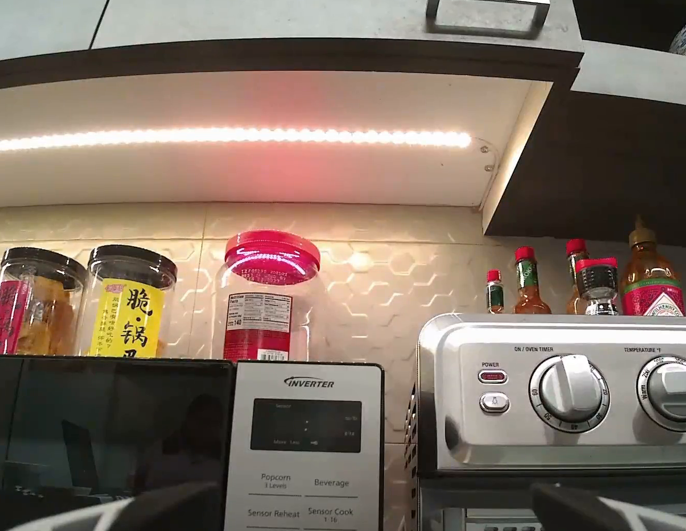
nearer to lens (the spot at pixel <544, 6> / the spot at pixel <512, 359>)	The spot at pixel <512, 359>.
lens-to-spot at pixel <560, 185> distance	63.7 centimeters.
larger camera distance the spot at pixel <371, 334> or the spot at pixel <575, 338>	The spot at pixel <371, 334>.
